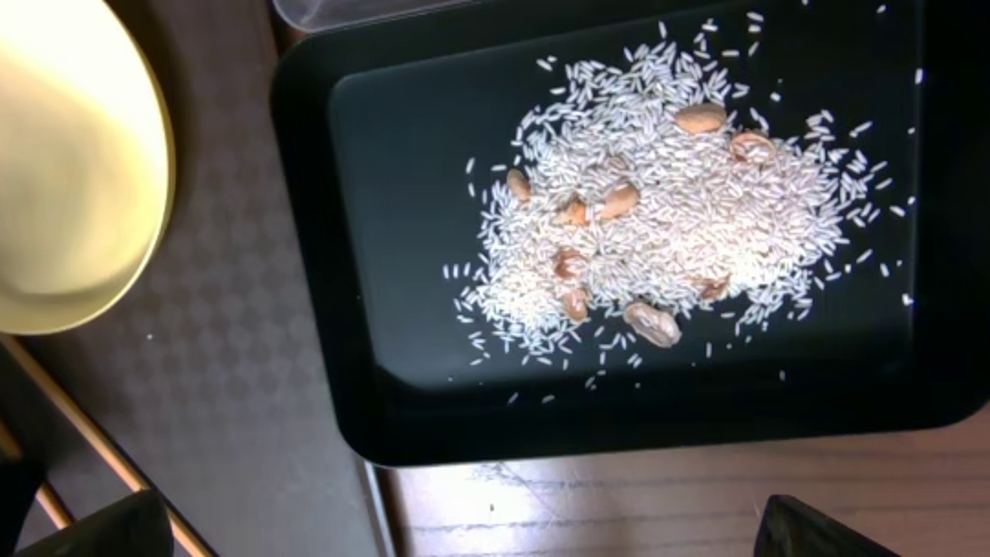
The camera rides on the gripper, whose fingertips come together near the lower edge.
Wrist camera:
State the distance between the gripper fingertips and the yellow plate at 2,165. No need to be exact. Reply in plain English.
33 centimetres from the fingertips.
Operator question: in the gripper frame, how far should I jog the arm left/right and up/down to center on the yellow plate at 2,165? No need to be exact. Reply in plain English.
Shift 23 centimetres left and 2 centimetres up.
